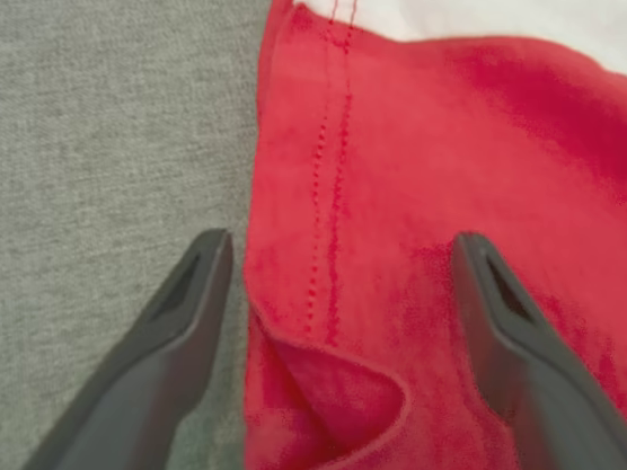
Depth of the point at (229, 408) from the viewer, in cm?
approx. 10.6 cm

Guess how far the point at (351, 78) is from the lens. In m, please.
approx. 0.130 m

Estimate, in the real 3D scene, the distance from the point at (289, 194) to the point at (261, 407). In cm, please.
approx. 4.2 cm

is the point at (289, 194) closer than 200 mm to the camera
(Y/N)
Y

